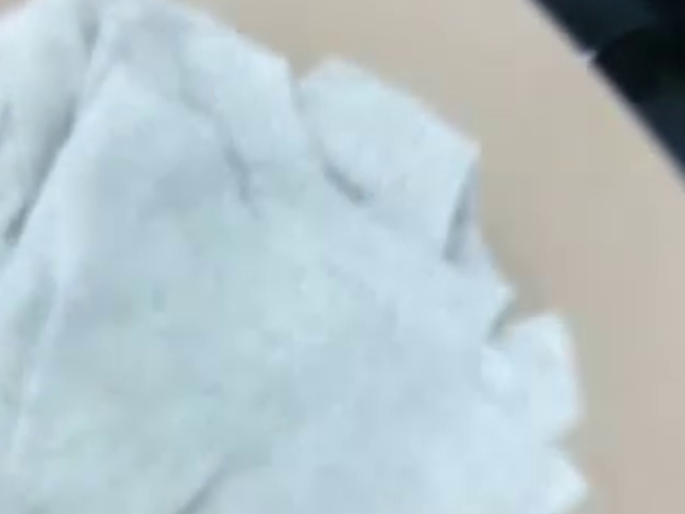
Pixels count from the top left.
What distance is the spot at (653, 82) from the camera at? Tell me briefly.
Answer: I'd estimate 527 mm.
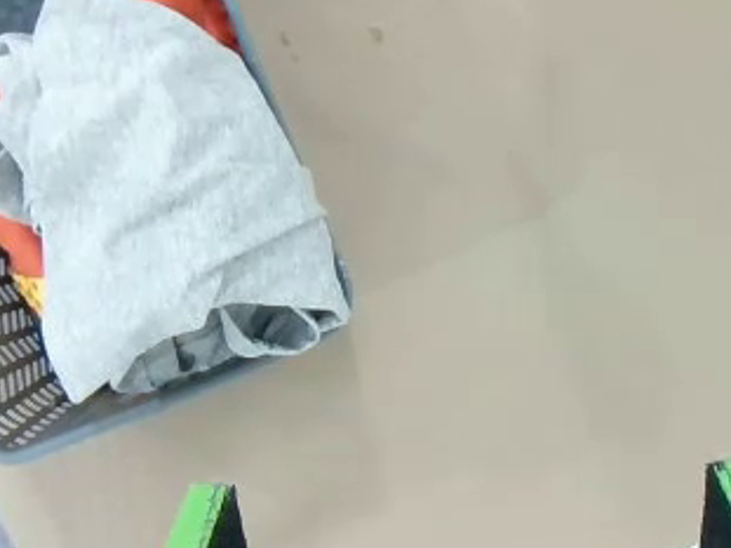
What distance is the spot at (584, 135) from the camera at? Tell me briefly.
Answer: I'd estimate 532 mm.
